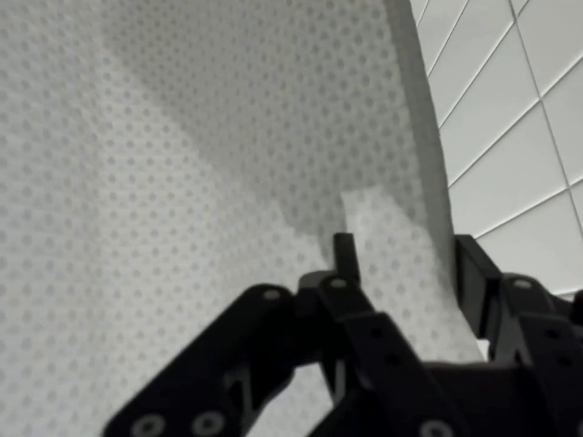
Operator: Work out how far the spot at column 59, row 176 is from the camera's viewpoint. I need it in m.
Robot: About 0.209 meters
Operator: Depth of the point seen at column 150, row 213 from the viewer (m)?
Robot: About 0.218 meters
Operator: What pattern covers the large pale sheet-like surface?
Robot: It is covered in rows of small grey dots.
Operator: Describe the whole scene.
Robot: A black gripper reaches in from the bottom, near the edge of a large pale, dotted sheet-like surface. A shadow falls across part of that surface. White tiles with thin dark lines between them are visible at the upper right.
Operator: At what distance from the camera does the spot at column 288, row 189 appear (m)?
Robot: About 0.188 meters
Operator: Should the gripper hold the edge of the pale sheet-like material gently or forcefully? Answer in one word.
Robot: Gently
